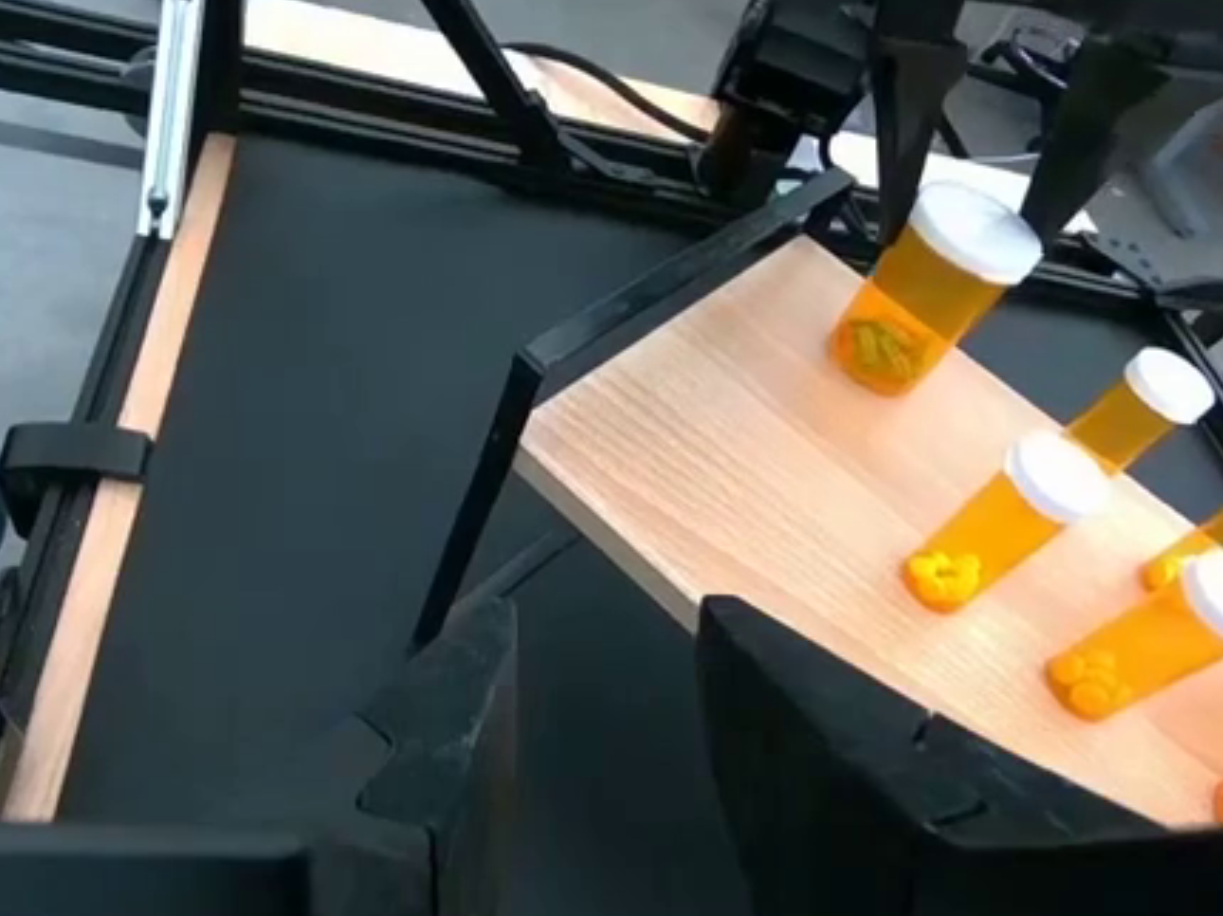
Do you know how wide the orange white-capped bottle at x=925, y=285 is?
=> 0.04 meters
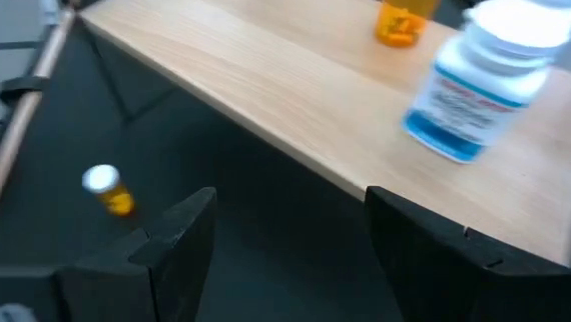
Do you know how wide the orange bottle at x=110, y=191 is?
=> 0.03 meters
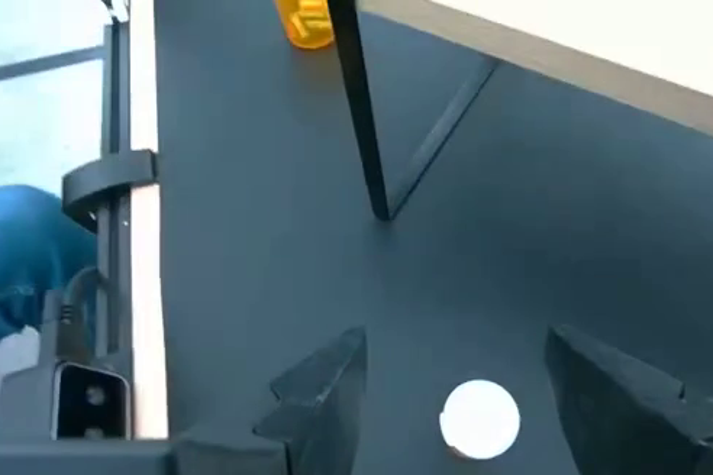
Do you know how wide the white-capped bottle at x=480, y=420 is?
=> 0.03 meters
